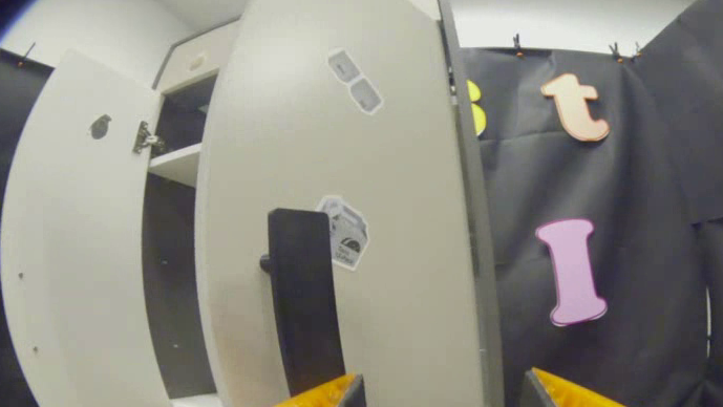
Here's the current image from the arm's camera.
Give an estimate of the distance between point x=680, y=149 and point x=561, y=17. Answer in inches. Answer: 29.0 in
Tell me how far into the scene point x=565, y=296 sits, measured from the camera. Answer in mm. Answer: 708 mm
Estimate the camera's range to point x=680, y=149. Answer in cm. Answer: 64.4 cm
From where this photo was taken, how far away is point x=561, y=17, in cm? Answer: 94.2 cm
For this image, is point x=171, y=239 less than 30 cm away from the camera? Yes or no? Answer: No
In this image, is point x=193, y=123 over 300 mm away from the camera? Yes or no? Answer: Yes
